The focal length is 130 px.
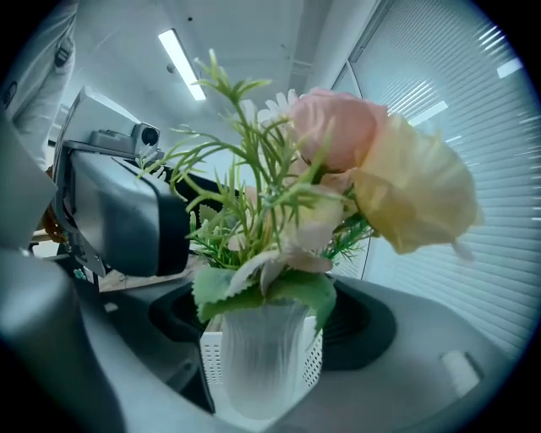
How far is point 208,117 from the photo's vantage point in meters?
2.576

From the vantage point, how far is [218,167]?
259.0 centimetres

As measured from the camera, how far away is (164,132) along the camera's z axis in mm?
2330

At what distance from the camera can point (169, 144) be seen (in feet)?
8.505

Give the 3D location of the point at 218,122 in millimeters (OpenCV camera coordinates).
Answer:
(-1226, -2220, 2583)

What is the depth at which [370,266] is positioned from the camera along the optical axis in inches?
20.35

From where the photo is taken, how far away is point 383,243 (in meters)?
0.467

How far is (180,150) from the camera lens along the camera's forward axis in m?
2.591

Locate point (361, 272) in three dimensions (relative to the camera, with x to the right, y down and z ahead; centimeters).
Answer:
(48.7, 31.2, 55.2)

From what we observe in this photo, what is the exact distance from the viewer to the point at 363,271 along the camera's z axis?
54.7 centimetres
